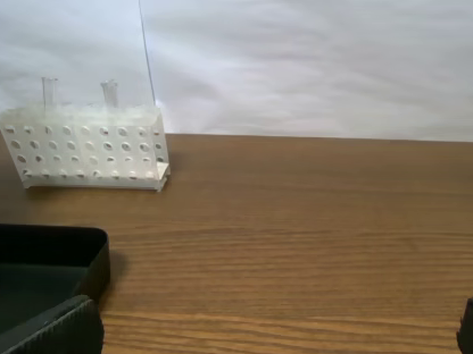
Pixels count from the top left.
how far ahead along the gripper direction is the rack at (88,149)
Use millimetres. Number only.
321

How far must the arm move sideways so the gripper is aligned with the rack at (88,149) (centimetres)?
25.1 to the left

